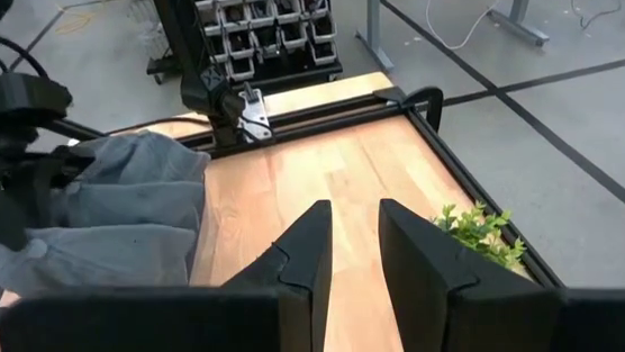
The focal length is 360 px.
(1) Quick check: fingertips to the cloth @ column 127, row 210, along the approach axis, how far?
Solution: The cloth @ column 127, row 210 is 24.2 cm ahead.
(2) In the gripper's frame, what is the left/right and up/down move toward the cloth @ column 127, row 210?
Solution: The gripper should go 21.3 cm left and 13.8 cm down.
